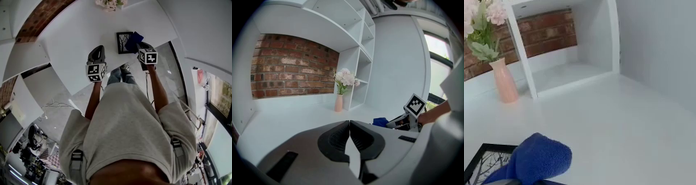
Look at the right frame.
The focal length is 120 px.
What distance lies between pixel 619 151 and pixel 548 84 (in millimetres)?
270

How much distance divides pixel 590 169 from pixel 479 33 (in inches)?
13.41

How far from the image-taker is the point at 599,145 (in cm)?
19.9

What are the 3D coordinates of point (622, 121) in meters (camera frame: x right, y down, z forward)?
(0.083, 0.053, 0.248)

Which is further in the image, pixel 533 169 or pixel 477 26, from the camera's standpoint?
pixel 477 26

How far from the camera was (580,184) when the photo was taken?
0.460ft

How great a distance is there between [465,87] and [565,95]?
17.43 inches

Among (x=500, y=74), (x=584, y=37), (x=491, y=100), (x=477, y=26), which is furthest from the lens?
(x=584, y=37)

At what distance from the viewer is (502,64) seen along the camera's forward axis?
294 millimetres

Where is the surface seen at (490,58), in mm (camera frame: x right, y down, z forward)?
(-217, -99, 266)

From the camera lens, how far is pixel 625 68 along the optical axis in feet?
2.77

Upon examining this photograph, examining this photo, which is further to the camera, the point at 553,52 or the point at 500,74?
the point at 553,52

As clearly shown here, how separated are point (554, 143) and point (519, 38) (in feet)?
0.85

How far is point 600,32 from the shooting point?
16.60 inches

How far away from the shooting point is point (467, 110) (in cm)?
30.4

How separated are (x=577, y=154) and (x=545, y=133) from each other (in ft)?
0.24

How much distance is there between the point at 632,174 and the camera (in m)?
0.16

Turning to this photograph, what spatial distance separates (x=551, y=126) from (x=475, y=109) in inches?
11.32

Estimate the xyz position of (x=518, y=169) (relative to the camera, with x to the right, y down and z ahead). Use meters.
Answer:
(-0.048, 0.066, 0.083)

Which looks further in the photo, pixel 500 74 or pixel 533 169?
pixel 500 74

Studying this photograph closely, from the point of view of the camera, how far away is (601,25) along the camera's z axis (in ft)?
1.32

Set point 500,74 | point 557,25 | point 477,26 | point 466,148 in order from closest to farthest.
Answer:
point 466,148 → point 477,26 → point 500,74 → point 557,25

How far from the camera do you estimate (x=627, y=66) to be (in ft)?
2.70
